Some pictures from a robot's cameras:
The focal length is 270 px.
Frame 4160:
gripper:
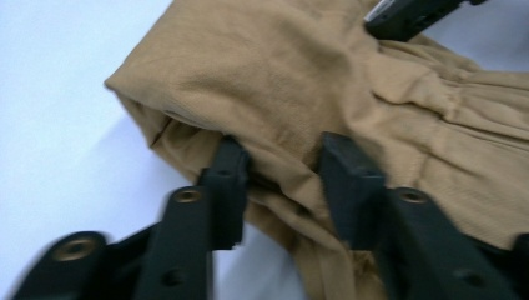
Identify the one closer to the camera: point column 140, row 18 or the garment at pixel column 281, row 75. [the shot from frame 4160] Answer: The garment at pixel column 281, row 75, by the look of it.
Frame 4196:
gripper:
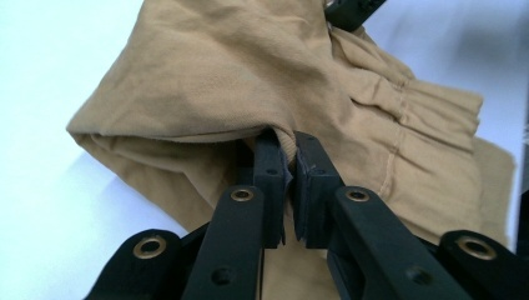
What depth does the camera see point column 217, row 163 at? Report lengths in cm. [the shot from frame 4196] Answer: About 11.1 centimeters from the camera.
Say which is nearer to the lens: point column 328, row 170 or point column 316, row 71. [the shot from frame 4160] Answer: The closer one is point column 328, row 170.
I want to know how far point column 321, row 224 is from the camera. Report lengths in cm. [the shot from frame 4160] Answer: It's 9.7 centimeters away.
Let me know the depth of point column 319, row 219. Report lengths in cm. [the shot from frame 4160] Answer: Its depth is about 9.5 centimeters.
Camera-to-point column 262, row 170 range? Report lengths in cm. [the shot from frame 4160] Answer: Roughly 9.5 centimeters.
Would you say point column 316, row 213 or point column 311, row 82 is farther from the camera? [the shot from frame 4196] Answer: Point column 311, row 82 is the more distant one.
